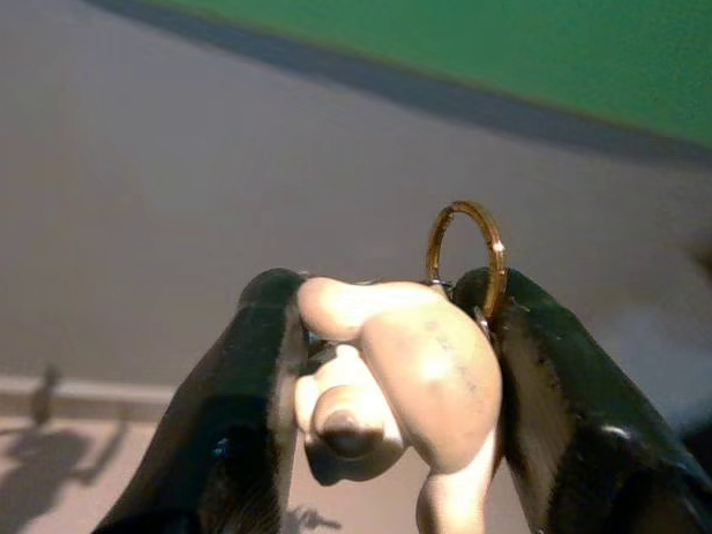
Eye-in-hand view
> which one is more distant the keys at pixel column 401, row 395 or the surface at column 567, row 114
Format: JSON
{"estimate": "surface at column 567, row 114"}
> Please verify whether the lens is less than 50 cm from the surface at column 267, row 12. Format: JSON
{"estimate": true}
> Depth to the surface at column 133, row 96, please. Use centimetres. Format: JSON
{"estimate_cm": 31.9}
> Am I right that the surface at column 261, row 72 is closer to the camera than the surface at column 540, row 305, or not? Format: JSON
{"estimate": false}
> Could you check which is nearer to the camera, the surface at column 440, row 85 or the surface at column 413, row 401? Format: JSON
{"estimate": "surface at column 413, row 401"}
